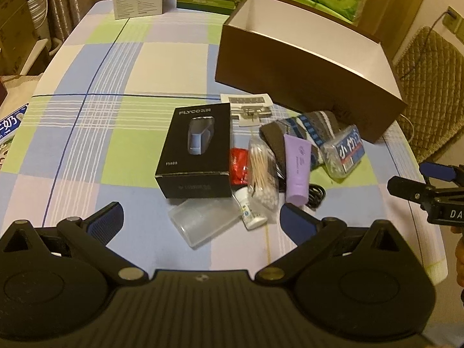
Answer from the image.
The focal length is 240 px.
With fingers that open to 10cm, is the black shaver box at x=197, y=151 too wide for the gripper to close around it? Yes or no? no
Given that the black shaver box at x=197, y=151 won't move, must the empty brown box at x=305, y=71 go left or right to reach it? left
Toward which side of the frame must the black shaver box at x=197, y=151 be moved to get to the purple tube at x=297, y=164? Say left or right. right
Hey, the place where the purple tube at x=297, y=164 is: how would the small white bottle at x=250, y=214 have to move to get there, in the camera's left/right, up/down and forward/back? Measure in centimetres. right: 6.6cm; up: 5.6cm; forward: 2.4cm
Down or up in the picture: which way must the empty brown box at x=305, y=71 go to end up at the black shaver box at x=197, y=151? down
